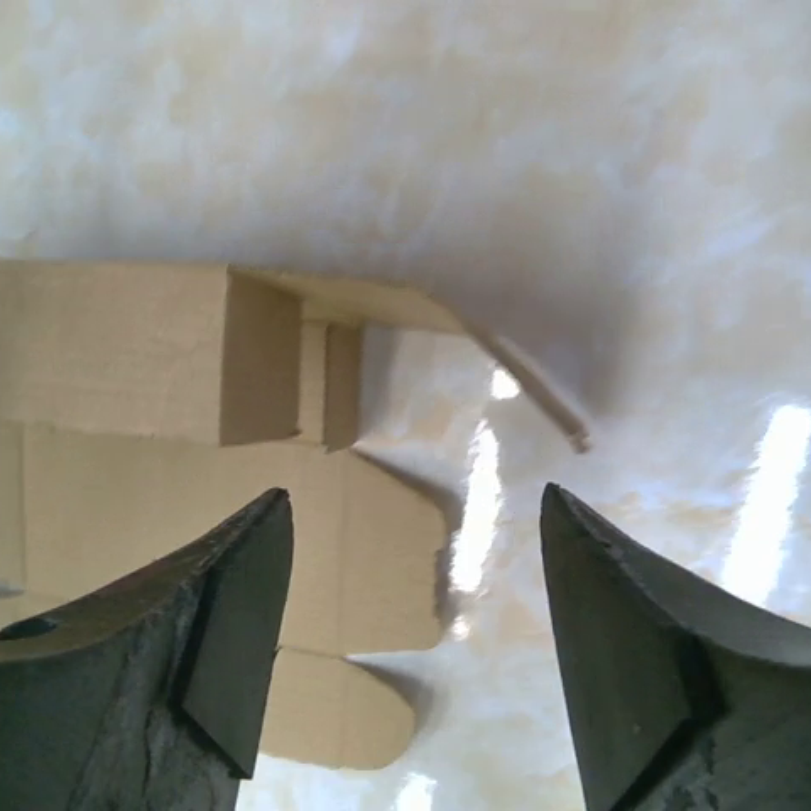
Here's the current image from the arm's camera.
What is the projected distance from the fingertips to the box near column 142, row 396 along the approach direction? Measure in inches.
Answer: 1.6 in.
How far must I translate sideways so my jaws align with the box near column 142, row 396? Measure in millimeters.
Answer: Left by 77 mm.
